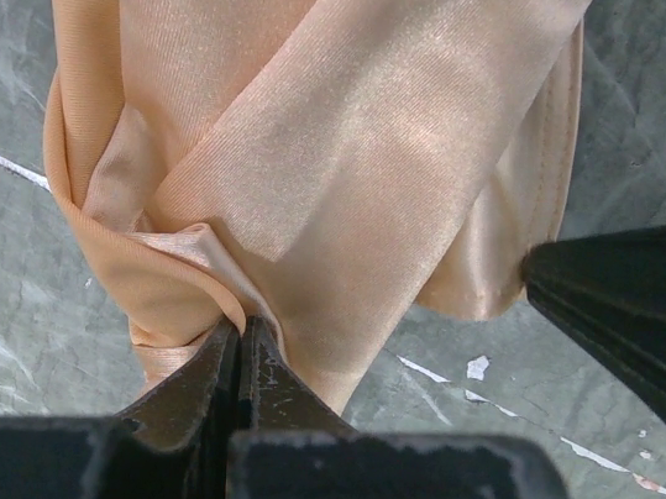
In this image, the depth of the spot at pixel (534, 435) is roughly 17.1 cm.
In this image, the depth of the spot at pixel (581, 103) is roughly 12.9 cm.
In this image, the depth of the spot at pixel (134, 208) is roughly 13.0 cm.
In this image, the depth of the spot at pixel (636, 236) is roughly 12.5 cm.
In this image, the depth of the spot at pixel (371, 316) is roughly 14.1 cm.
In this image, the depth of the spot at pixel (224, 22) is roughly 11.4 cm.
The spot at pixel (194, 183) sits 12.3 cm from the camera.
